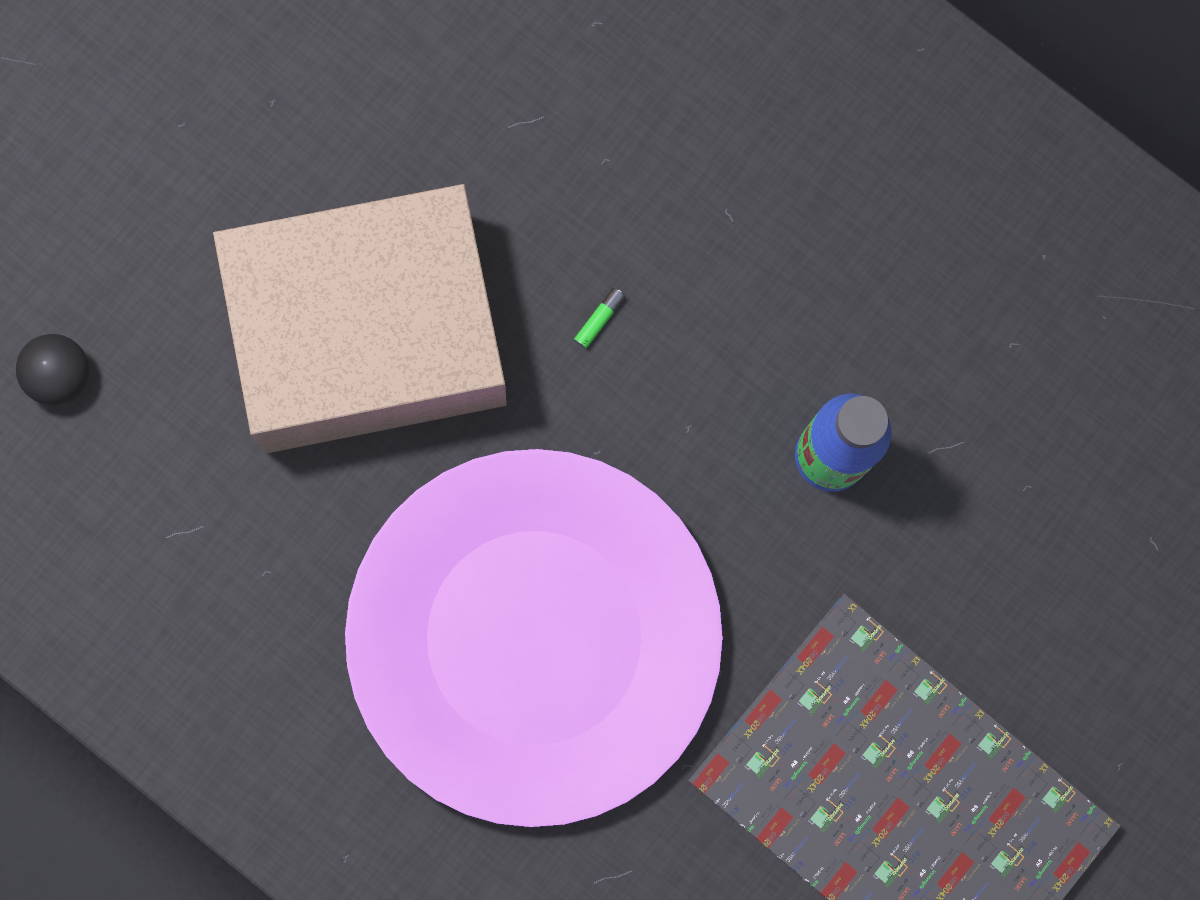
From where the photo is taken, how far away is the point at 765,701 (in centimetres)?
138.7

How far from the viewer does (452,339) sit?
1.350 metres

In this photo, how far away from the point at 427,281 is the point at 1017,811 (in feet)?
1.666

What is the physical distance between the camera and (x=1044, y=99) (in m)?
1.469

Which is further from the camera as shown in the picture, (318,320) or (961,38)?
(961,38)

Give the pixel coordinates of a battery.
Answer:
[599, 318]

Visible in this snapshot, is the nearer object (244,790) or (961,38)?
(244,790)

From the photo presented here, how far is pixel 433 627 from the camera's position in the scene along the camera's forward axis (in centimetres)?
139.6

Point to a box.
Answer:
(360, 319)

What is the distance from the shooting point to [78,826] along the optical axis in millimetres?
2284

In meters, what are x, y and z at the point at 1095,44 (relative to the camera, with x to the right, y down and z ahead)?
(0.334, -0.273, 1.446)

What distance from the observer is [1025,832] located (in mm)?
1380

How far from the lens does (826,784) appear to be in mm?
1380

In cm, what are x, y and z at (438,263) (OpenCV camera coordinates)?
(-10.2, -11.8, 135.7)

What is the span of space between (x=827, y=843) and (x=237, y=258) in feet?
1.733

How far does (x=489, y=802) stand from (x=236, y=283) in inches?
14.38

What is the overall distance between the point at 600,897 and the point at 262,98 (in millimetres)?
577

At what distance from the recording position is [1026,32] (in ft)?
4.925
